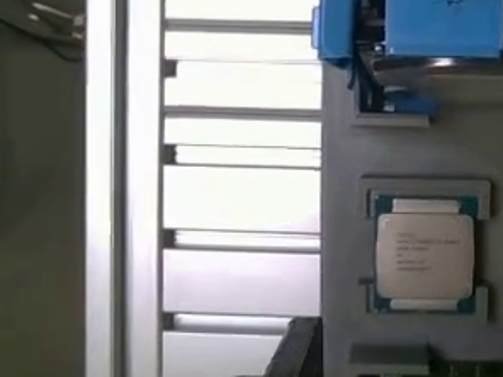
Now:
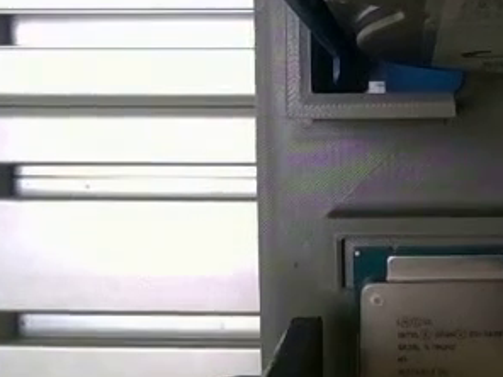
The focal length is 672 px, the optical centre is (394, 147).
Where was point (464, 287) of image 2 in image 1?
[434, 217]
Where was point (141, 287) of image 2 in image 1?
[252, 217]
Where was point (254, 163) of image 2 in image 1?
[319, 148]
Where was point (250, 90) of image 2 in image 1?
[318, 107]
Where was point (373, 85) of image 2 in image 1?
[386, 107]
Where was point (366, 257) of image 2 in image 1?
[381, 199]
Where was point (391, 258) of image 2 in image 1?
[395, 200]
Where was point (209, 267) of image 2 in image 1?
[291, 206]
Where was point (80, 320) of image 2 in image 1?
[215, 235]
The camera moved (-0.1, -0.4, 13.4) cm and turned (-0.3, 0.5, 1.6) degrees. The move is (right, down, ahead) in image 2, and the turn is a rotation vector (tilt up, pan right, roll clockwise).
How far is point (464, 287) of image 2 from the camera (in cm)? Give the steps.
In image 1: (434, 217)
Lens distortion: small
With the camera's turn undone = (434, 217) rotated by (0.3, -0.5, -1.6) degrees = (430, 212)
Disparity in y = 212 - 287 = -75 px
Pixels from centre = 212 - 147 = 65 px
Depth = (focal length × move down - pixels from centre × move ahead) / disparity = (672 × (-0.4) - 65 × 13.4) / (-75) = (-268.8 - 871) / (-75) = -1139.8 / (-75) = 15.2 cm
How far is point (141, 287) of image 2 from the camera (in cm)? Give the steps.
In image 1: (252, 217)
Lens distortion: small
With the camera's turn undone = (252, 217) rotated by (0.3, -0.5, -1.6) degrees = (248, 218)
Disparity in x = 248 - 141 = 107 px
Pixels from centre = 248 - 394 = -146 px
Depth = (focal length × move right - pixels from centre × move ahead) / disparity = (672 × (-0.1) - (-146) × 13.4) / 107 = (-67.2 - (-1956.4)) / 107 = 1889.2 / 107 = 17.7 cm
